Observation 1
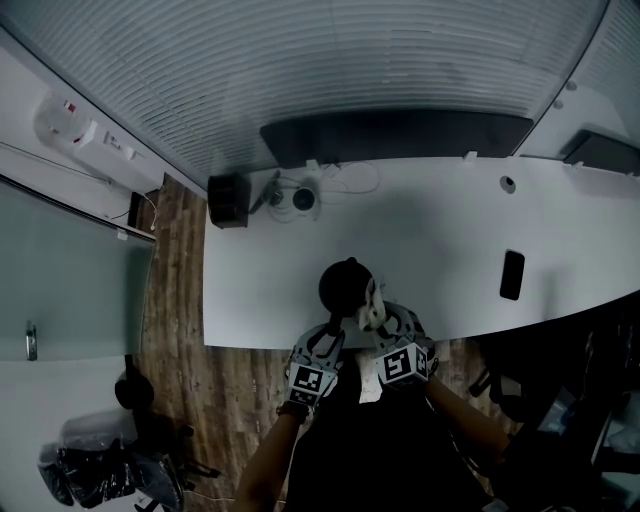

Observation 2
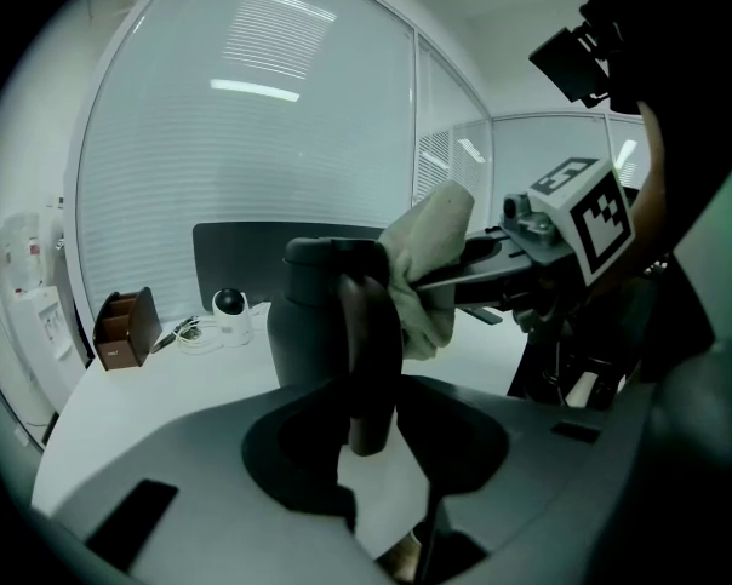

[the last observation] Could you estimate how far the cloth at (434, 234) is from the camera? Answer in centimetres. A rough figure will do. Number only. 12
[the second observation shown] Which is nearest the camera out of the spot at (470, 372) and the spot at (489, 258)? spot at (489, 258)
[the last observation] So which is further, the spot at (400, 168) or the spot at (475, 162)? spot at (475, 162)
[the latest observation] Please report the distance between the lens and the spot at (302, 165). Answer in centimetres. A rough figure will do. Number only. 50
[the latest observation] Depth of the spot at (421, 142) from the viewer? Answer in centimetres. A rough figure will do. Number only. 74
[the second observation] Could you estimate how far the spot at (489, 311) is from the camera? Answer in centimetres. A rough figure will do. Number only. 54
